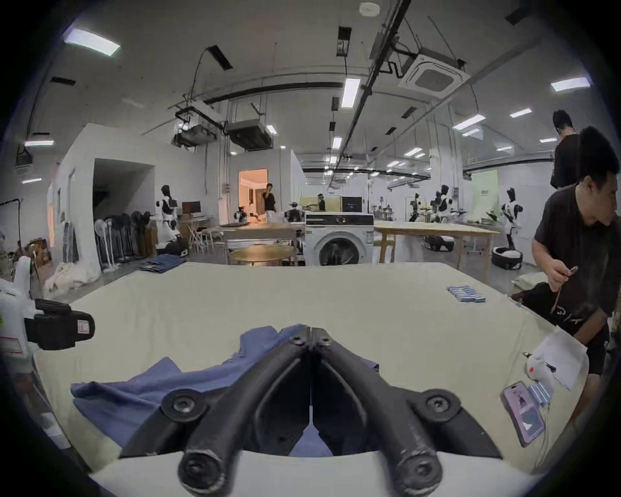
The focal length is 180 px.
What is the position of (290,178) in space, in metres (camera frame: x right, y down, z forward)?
(-0.690, -2.443, 6.069)

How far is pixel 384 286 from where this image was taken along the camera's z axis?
727 mm

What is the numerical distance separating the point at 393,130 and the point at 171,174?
31.781 ft

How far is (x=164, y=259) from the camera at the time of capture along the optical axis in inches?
36.96

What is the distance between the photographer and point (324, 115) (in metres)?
6.760

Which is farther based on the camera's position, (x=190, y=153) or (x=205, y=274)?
(x=190, y=153)

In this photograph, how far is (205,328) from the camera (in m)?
0.431

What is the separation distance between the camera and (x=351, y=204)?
7.497 m

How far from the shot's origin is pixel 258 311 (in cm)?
55.3

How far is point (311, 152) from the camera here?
27.313 ft

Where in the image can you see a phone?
(522, 411)

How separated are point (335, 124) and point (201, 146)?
595.7 centimetres

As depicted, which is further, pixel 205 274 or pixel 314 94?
pixel 314 94

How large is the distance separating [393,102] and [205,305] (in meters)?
8.112

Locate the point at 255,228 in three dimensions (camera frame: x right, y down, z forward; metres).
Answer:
(-0.490, -0.178, 1.593)

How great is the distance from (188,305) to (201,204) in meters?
6.216

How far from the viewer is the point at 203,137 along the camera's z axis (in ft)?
14.535

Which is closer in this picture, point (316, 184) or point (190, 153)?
point (190, 153)
